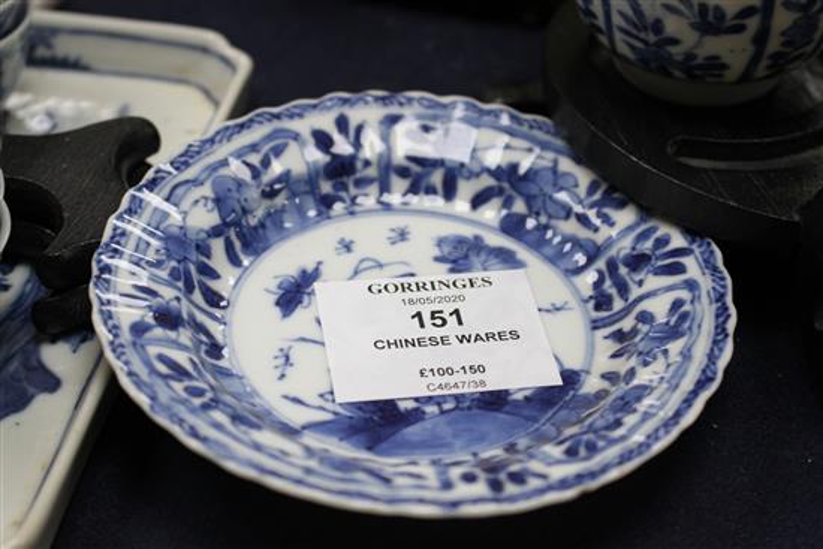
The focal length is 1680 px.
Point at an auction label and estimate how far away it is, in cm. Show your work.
Location: (434, 337)
Edges: (323, 337), (545, 334)
Size in the image = sqrt((545 - 323)**2 + (337 - 334)**2) = 222 px
Real size ~ 5.3 cm
Depth = focal length * real size / size in the image = 1680 * 5.3 / 222 = 40.1 cm
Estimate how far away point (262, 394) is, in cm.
38.6
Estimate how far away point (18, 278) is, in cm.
43.1
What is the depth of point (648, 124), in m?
0.43
